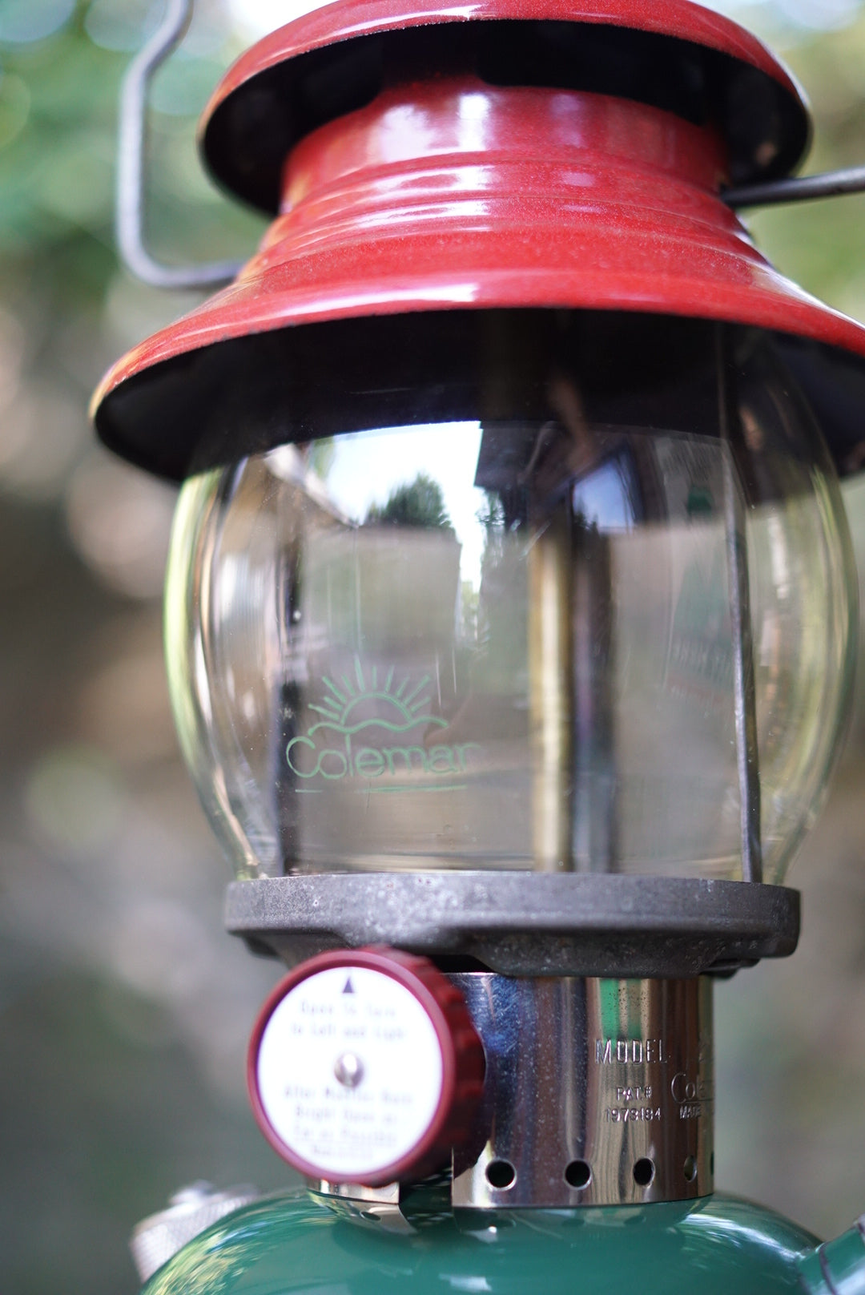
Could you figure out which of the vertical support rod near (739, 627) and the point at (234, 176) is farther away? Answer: The point at (234, 176).
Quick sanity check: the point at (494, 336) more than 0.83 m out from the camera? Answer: Nope.
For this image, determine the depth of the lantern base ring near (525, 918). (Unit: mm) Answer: 317 mm.
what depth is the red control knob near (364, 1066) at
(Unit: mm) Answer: 315 mm.
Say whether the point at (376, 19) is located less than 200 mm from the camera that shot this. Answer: Nope.
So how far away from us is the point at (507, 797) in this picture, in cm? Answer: 35.3 cm.
